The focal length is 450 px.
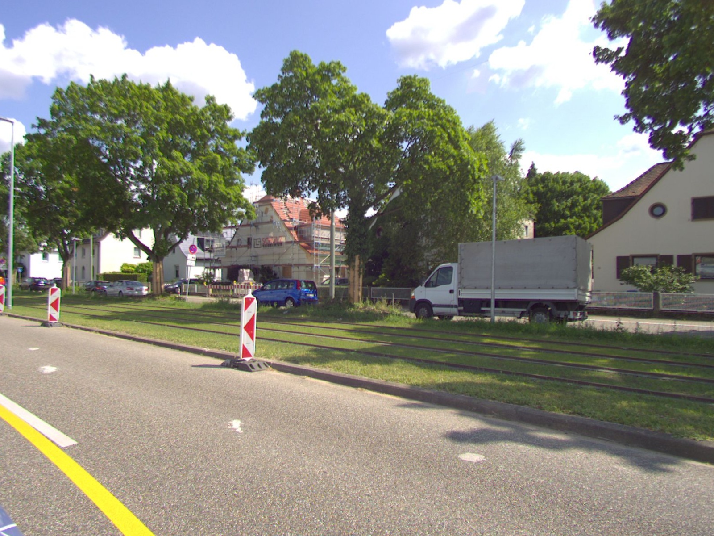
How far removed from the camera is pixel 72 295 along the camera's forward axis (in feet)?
113

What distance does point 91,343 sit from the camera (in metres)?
9.86

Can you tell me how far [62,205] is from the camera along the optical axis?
3698 centimetres

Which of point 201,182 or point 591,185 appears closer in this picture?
point 201,182

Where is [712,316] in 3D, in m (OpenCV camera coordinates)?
(13.58, 1.81, 18.17)

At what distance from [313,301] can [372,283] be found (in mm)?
12056

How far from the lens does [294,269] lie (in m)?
40.2

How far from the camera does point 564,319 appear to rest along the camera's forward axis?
1434cm

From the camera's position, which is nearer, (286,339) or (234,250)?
(286,339)

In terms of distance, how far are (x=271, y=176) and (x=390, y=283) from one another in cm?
1079

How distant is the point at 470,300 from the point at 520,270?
1918 mm

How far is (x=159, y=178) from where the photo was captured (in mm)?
24472

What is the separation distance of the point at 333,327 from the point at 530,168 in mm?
37171

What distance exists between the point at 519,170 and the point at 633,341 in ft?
50.1

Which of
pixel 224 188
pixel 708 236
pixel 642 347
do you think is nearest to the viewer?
pixel 642 347

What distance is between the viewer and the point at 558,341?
11.2m

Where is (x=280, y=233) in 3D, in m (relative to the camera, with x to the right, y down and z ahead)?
(-7.01, -3.04, 39.99)

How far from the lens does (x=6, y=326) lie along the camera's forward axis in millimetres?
12973

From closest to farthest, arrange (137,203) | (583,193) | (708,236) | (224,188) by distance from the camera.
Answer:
(708,236)
(224,188)
(137,203)
(583,193)

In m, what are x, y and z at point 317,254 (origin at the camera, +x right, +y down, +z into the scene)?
(-3.56, -1.20, 39.97)

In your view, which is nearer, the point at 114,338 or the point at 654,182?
the point at 114,338

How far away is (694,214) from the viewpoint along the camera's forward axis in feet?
76.9

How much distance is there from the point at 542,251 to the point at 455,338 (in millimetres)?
4684
